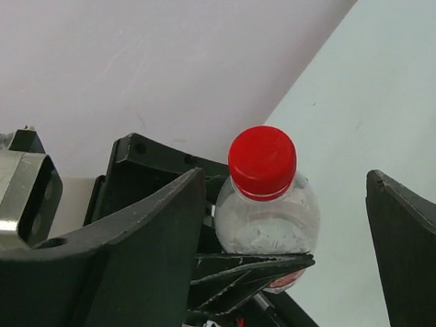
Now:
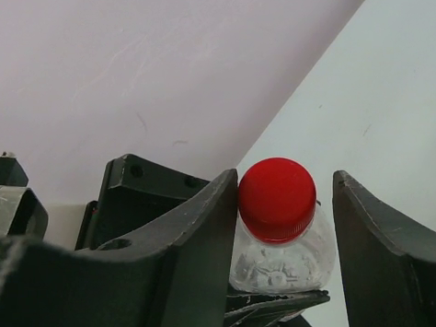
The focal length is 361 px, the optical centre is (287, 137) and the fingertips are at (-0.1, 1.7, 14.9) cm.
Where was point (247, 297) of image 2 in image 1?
[240, 259]
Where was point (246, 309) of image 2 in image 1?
[239, 269]
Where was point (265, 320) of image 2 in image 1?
[257, 284]
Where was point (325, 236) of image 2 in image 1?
[309, 206]
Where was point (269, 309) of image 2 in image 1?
[260, 271]
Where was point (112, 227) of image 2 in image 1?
[118, 196]
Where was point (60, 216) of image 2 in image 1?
[74, 186]
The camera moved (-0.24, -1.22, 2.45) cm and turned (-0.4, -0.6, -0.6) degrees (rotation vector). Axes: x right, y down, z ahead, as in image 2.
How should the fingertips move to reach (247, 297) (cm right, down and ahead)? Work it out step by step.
Match in image 1: (240, 259)
Lens distortion: small
Corrected for the turn = (240, 259) rotated by (0.4, 0.6, 0.6) degrees = (243, 256)
Shift in y = 256 - 297 = -41 px
Pixels from centre = 256 - 137 = 119 px
Depth = (focal length * move down - pixels from centre * move ahead) / shift = (361 * (-1.22) - 119 * 2.45) / (-41) = (-440.42 - 291.55) / (-41) = -731.97 / (-41) = 17.9 cm
Right of the camera = (x - centre x) * depth / focal length = (247 - 287) * 17.9 / 361 = -2.0 cm
Down from the camera = (y - centre y) * depth / focal length = (297 - 137) * 17.9 / 361 = 7.9 cm
From the fingertips = (right, down, depth) - fingertips = (-2.0, 7.9, 17.9) - (-0.1, 1.7, 14.9) = (-1.9, 6.2, 3.0) cm
Between the fingers? no
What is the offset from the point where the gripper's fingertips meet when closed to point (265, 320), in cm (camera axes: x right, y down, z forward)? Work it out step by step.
Match in image 1: (257, 284)
Lens distortion: small
Corrected for the turn = (257, 284) rotated by (0.4, 0.6, 0.6) degrees = (259, 281)
Shift in y = 281 - 320 = -39 px
Pixels from centre = 281 - 137 = 144 px
Depth = (focal length * move down - pixels from centre * move ahead) / shift = (361 * (-1.22) - 144 * 2.45) / (-39) = (-440.42 - 352.8) / (-39) = -793.22 / (-39) = 20.3 cm
Right of the camera = (x - centre x) * depth / focal length = (265 - 287) * 20.3 / 361 = -1.2 cm
Down from the camera = (y - centre y) * depth / focal length = (320 - 137) * 20.3 / 361 = 10.3 cm
From the fingertips = (right, down, depth) - fingertips = (-1.2, 10.3, 20.3) - (-0.1, 1.7, 14.9) = (-1.1, 8.6, 5.4) cm
Between the fingers? no
